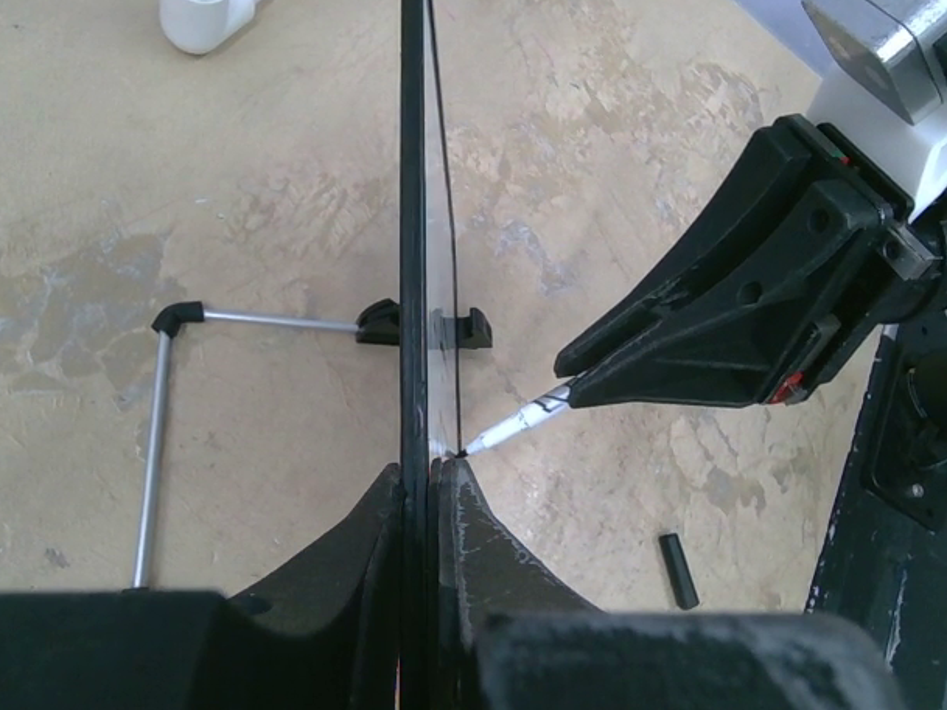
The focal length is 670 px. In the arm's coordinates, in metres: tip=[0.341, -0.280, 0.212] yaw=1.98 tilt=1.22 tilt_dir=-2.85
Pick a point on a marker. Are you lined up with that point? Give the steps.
Marker: pixel (549, 406)
Where the gripper would land if it went straight down: (317, 547)
Gap right in the image ~ 0.079 m
Gap up in the image ~ 0.051 m
Image right, in the arm's axes = (cos(yaw), sin(yaw)) = (cos(1.98), sin(1.98)) = (-0.398, 0.917)
Image up, in the arm's axes = (-sin(yaw), cos(yaw)) = (-0.917, -0.398)
Move = gap right * image right + gap up * image up = 0.079 * (-0.398, 0.917) + 0.051 * (-0.917, -0.398) = (-0.078, 0.052) m
New position = tip + move = (0.341, -0.280) + (-0.078, 0.052) = (0.263, -0.228) m
Length of the move = sqrt((-0.078)**2 + 0.052**2) = 0.094 m
Lined up (within 0.02 m)? 0.094 >= 0.02, so no
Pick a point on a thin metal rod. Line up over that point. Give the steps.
Thin metal rod: pixel (165, 341)
Where the gripper would land if it went straight down: (317, 547)
Gap right in the image ~ -0.081 m
Gap up in the image ~ 0.093 m
Image right, in the arm's axes = (cos(yaw), sin(yaw)) = (cos(1.98), sin(1.98)) = (-0.398, 0.917)
Image up, in the arm's axes = (-sin(yaw), cos(yaw)) = (-0.917, -0.398)
Move = gap right * image right + gap up * image up = -0.081 * (-0.398, 0.917) + 0.093 * (-0.917, -0.398) = (-0.053, -0.111) m
New position = tip + move = (0.341, -0.280) + (-0.053, -0.111) = (0.288, -0.391) m
Length of the move = sqrt((-0.053)**2 + (-0.111)**2) = 0.123 m
Lined up before moving (within 0.02 m)? 0.123 >= 0.02, so no
